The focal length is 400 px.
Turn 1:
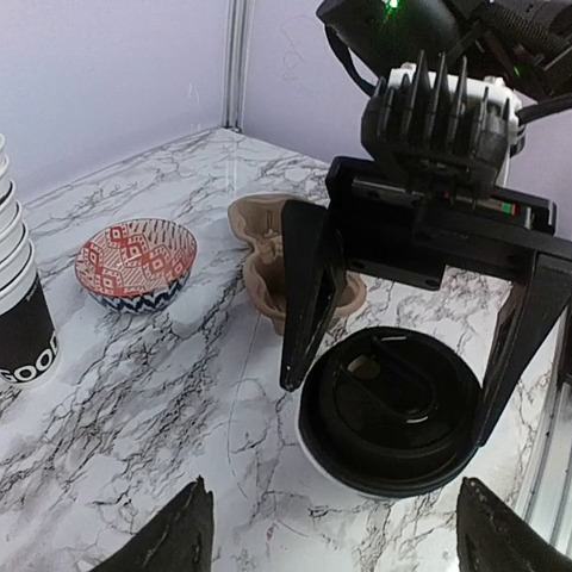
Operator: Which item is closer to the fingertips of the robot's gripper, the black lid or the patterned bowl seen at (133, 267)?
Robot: the black lid
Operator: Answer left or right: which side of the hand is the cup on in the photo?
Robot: left
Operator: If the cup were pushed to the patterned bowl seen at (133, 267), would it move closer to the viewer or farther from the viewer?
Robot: farther
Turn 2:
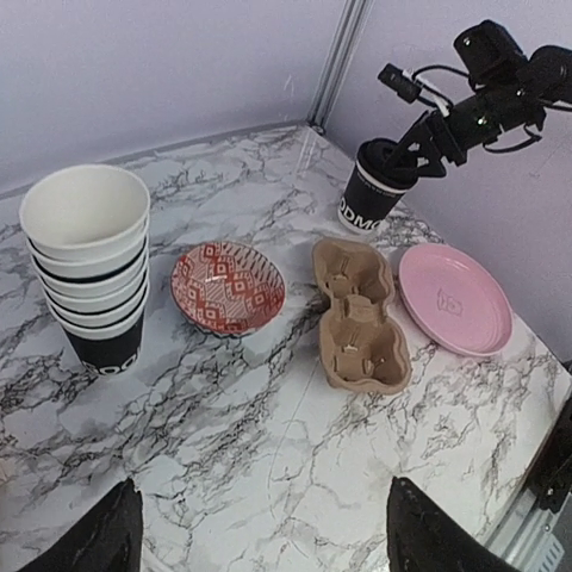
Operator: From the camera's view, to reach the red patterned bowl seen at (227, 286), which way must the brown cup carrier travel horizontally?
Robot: left
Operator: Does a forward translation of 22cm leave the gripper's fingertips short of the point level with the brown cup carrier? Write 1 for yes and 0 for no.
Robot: 1
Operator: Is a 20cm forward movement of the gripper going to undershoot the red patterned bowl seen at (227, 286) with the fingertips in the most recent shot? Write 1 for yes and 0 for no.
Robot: 1
